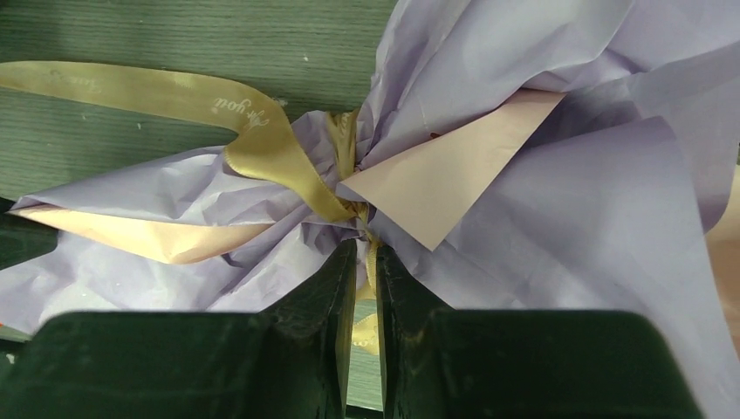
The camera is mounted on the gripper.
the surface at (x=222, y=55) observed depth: 7.4 inches
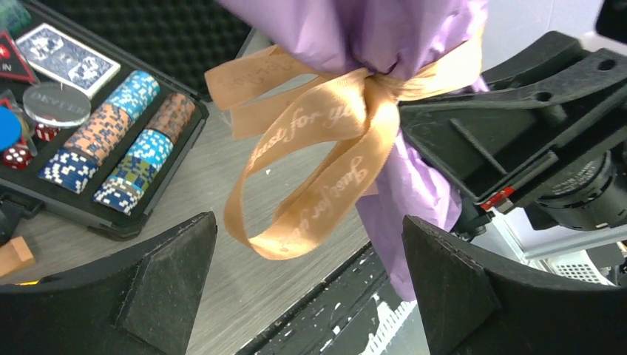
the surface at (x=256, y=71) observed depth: 7.2 inches
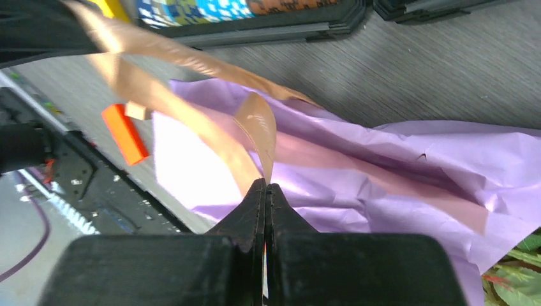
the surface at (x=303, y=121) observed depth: 8.7 inches
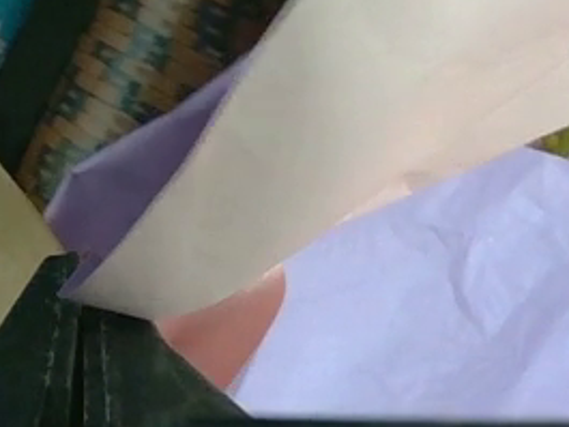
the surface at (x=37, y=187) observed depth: 7.2 inches
